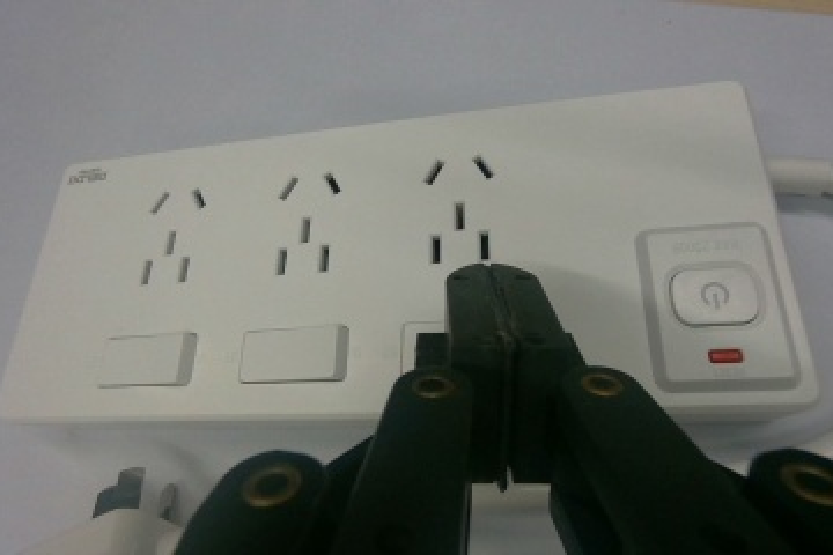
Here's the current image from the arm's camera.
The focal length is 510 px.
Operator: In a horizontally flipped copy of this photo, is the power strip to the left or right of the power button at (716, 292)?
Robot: right
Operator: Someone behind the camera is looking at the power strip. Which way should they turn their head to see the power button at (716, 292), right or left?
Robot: right
